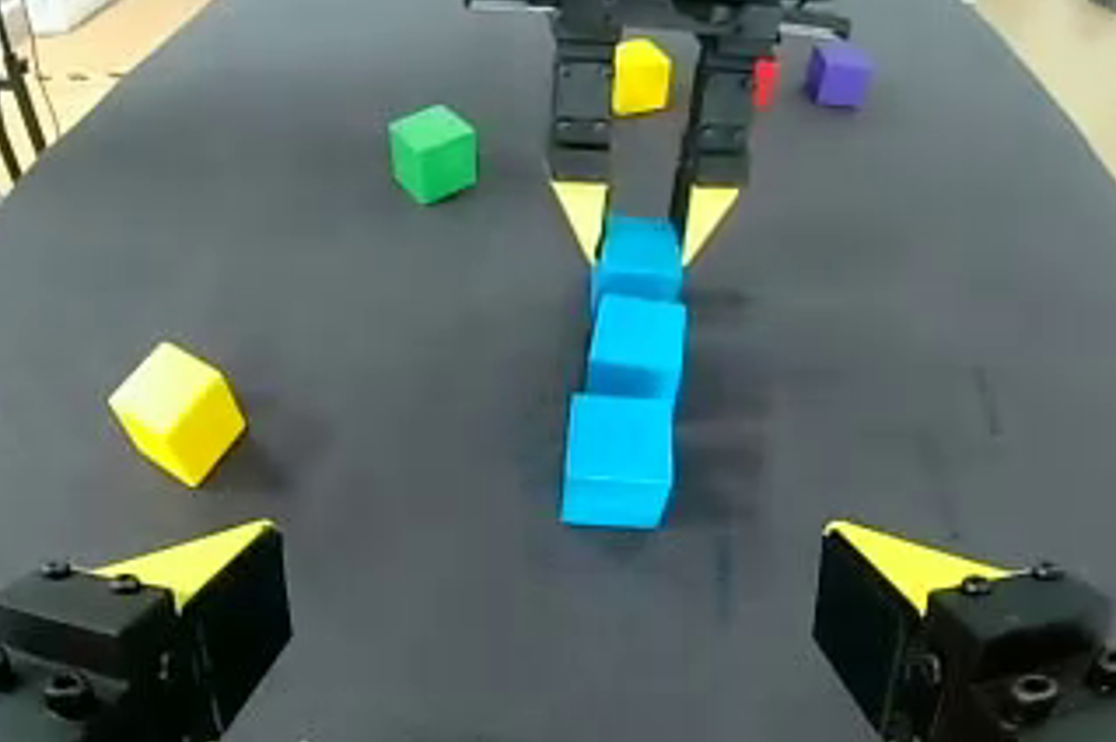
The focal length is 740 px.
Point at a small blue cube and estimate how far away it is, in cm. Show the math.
Pixel: (613, 439)
Endpoints: (614, 525), (624, 400)
Apparent size = sqrt((624 - 614)^2 + (525 - 400)^2) = 125 px
Physical size ≈ 3.9 cm
Distance = focal length * physical size / apparent size = 740 * 3.9 / 125 = 23.1 cm
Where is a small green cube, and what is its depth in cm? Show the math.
Pixel: (435, 145)
Endpoints: (422, 114), (449, 194)
Apparent size = sqrt((449 - 422)^2 + (194 - 114)^2) = 84 px
Physical size ≈ 3.9 cm
Distance = focal length * physical size / apparent size = 740 * 3.9 / 84 = 34.4 cm
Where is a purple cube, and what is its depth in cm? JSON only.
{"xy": [841, 75], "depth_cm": 42.0}
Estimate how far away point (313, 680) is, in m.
0.175
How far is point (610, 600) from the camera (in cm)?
20.2
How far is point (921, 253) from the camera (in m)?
0.331
